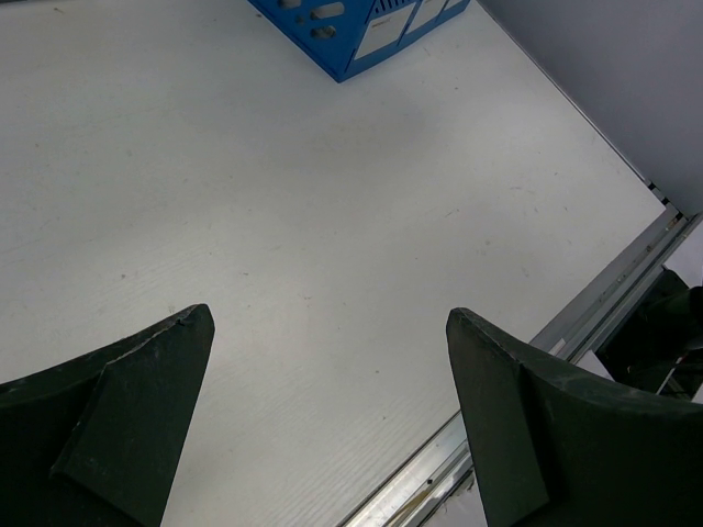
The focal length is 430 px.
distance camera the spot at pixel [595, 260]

52.2cm.

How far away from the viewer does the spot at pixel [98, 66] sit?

40.4cm.

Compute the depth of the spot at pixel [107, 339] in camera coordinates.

30.9cm.

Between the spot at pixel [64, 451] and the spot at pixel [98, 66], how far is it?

44.0cm.

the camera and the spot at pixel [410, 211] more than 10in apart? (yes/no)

Yes.

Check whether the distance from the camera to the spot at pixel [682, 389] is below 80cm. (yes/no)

Yes.

